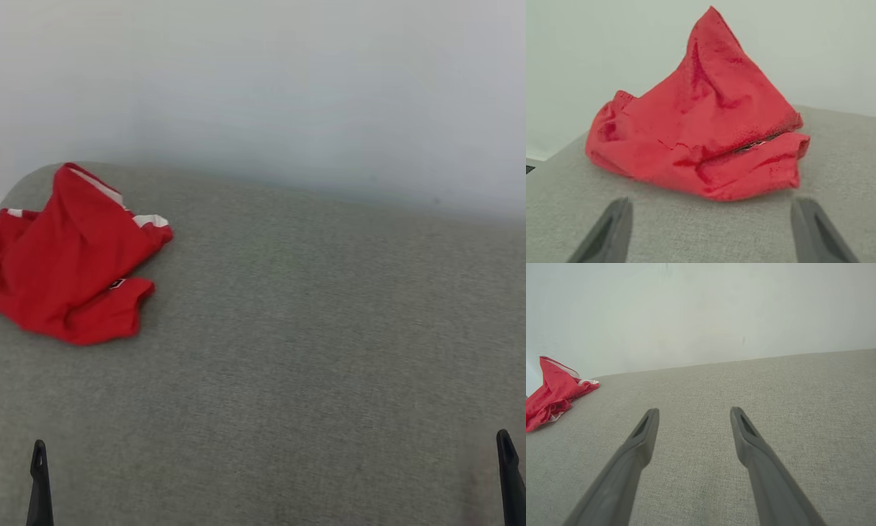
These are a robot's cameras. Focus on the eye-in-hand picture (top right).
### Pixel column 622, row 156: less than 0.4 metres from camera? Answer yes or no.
yes

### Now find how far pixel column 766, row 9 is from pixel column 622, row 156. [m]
0.436 metres

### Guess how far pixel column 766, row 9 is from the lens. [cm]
Looks like 66.9 centimetres.

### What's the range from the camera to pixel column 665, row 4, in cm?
About 71.7 centimetres.

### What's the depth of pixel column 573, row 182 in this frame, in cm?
Close to 35.4 centimetres.

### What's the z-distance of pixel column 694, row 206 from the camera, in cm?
I'd say 30.6 centimetres.

